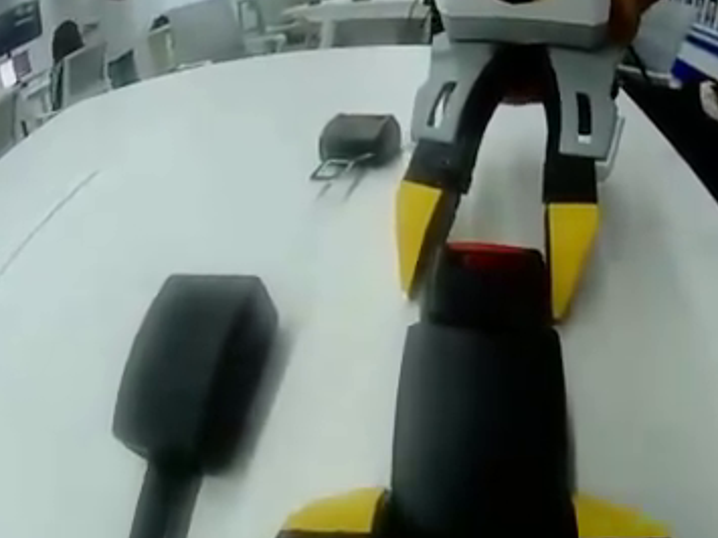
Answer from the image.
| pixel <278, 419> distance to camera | 148 millimeters |
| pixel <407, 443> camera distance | 102 millimeters |
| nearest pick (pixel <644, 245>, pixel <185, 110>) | pixel <644, 245> |
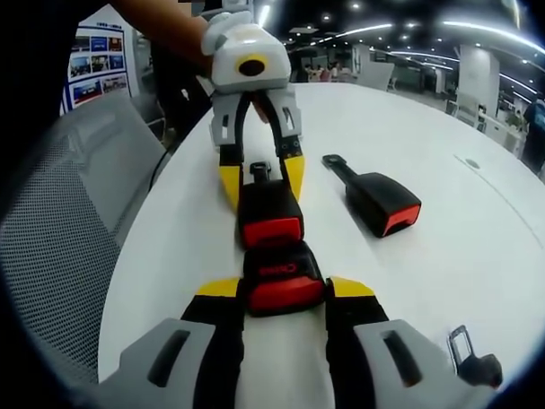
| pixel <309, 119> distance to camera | 421 millimeters |
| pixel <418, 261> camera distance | 126 millimeters |
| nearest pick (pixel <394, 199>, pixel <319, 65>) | pixel <394, 199> |
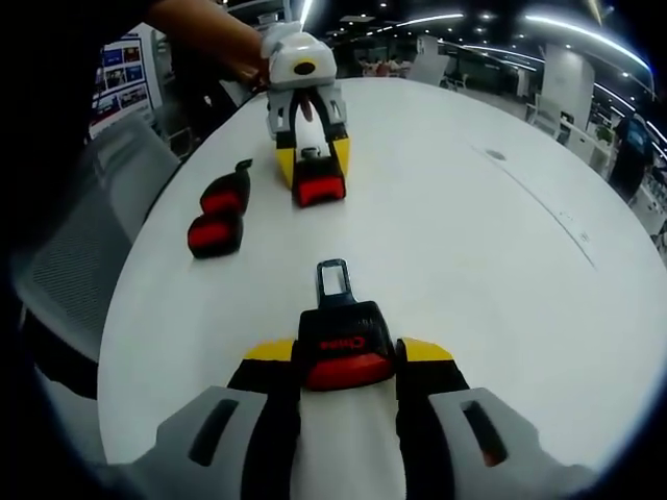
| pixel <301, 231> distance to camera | 199 millimeters |
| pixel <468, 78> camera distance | 2804 millimeters |
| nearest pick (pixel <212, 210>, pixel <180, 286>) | pixel <180, 286> |
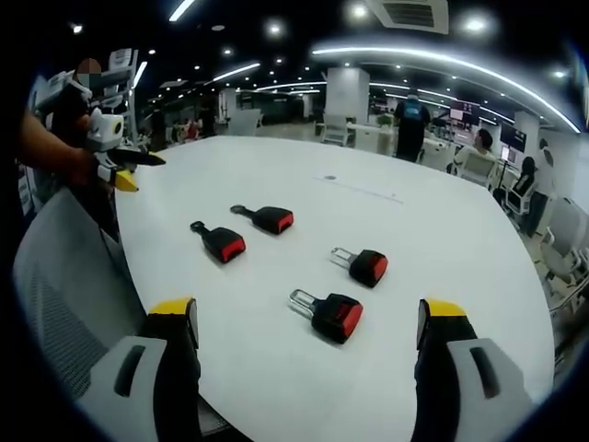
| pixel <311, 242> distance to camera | 348 millimeters |
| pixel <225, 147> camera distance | 1048 millimeters |
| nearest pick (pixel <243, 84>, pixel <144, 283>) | pixel <144, 283> |
